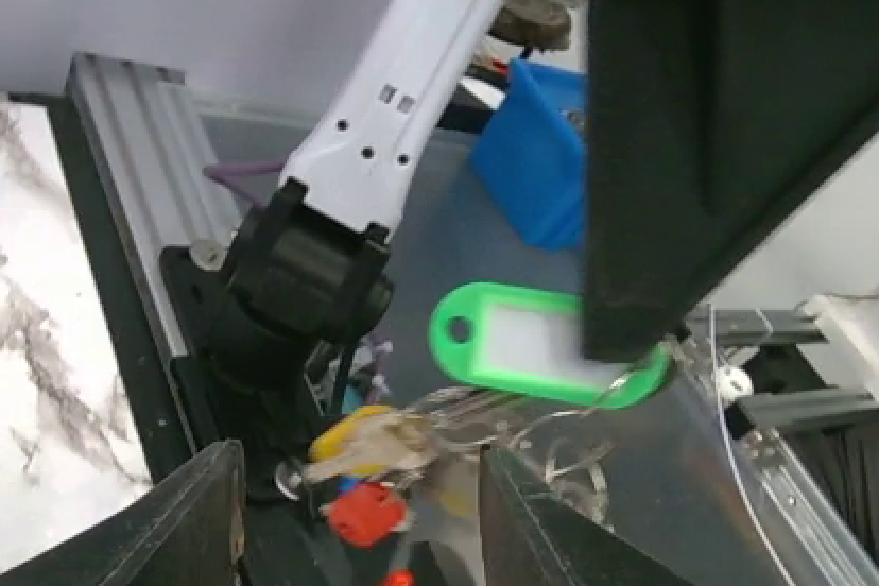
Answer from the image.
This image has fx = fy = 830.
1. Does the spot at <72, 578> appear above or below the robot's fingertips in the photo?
below
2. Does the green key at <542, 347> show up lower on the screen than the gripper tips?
no
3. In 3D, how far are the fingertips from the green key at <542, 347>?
1.9 in
